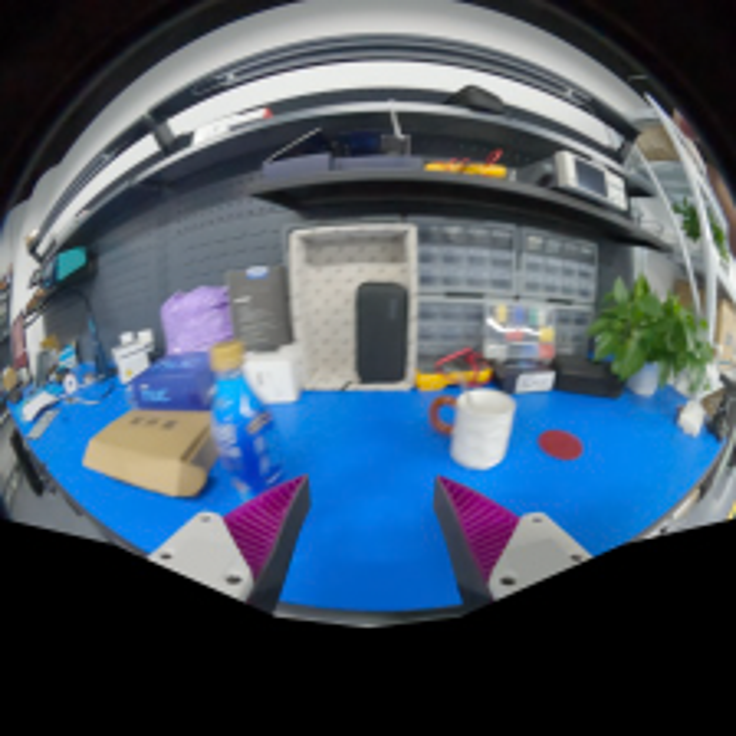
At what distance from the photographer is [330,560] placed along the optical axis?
0.809 ft

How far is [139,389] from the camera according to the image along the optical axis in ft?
1.518

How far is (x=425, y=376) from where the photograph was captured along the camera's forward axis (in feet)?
2.002

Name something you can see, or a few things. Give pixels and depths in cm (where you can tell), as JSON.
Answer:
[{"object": "blue desk", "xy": [363, 494], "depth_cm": 34.4}, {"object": "clear bottle", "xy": [234, 422]}, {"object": "white cup", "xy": [481, 428], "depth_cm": 34.5}]

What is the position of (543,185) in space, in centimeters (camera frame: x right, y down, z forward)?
(39.8, -41.3, 46.0)

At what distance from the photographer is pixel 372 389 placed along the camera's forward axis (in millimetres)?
637

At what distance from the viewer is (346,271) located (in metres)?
0.618

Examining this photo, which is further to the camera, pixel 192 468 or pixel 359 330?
pixel 359 330

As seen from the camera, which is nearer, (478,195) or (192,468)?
(192,468)

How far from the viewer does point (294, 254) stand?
53.3 centimetres

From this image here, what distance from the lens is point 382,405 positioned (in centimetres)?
57.3

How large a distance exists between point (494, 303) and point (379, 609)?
0.627 m

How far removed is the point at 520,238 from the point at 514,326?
225 mm

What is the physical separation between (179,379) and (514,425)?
2.095ft

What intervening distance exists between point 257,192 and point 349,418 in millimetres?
483

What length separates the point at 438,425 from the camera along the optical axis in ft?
1.408

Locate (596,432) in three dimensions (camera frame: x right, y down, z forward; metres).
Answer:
(0.435, 0.126, 0.409)

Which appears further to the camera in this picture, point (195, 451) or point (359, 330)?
point (359, 330)
